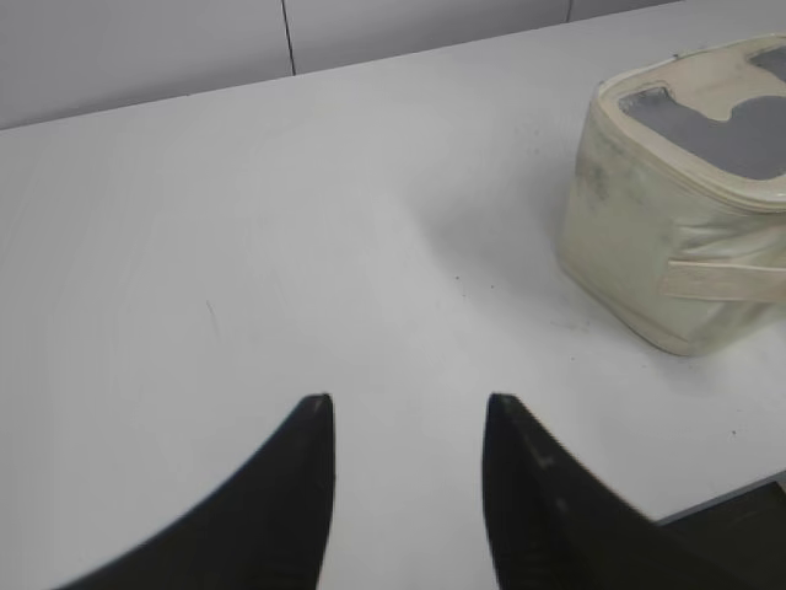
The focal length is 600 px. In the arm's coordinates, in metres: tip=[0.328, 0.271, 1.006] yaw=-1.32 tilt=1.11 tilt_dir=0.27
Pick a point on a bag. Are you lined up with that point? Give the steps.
Bag: at (676, 208)
Spot straight below the gripper: below the picture
Error right in the picture ≈ 0.153 m
Error up in the picture ≈ 0.206 m
Picture right, in the arm's axes = (cos(yaw), sin(yaw)) = (cos(-1.32), sin(-1.32)) = (0.248, -0.969)
Picture up, in the arm's axes = (-sin(yaw), cos(yaw)) = (0.969, 0.248)
Move = error right * picture right + error up * picture up = 0.153 * (0.248, -0.969) + 0.206 * (0.969, 0.248) = (0.238, -0.097) m
Goal = tip + move = (0.328, 0.271) + (0.238, -0.097) = (0.566, 0.174) m
Distance to move = sqrt(0.238^2 + (-0.097)^2) = 0.257 m
Lined up (within 0.02 m)? 0.257 >= 0.02, so no
